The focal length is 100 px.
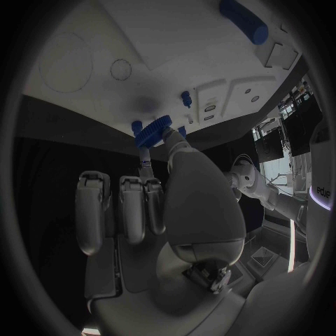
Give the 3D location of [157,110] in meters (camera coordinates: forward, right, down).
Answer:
(0.156, -0.016, -0.081)

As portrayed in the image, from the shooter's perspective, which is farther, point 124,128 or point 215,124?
point 215,124

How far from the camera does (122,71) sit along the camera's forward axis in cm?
7.4

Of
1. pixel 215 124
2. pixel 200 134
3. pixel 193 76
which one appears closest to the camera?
pixel 193 76

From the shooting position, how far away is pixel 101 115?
118mm

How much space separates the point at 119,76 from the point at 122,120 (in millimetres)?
76

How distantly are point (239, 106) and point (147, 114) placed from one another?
21.4 centimetres

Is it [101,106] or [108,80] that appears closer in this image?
[108,80]

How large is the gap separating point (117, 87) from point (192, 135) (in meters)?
0.280

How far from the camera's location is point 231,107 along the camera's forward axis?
17.0 cm

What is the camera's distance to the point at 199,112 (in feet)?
0.572

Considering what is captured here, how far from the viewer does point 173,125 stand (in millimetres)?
221

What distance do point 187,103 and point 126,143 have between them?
18.8 cm

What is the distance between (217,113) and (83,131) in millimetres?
291

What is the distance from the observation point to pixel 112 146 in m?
0.240

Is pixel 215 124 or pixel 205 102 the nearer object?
pixel 205 102

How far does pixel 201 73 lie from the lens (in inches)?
3.87

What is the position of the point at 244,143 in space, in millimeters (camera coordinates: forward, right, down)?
(1059, 1132, -282)

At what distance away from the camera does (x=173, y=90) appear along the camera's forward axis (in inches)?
4.79

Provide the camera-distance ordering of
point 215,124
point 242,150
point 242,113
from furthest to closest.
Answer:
point 242,150
point 215,124
point 242,113

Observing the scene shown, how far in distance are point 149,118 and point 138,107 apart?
0.127 feet

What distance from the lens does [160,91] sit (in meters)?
0.117

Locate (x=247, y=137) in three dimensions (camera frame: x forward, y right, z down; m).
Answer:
(1.033, 1.178, -0.348)
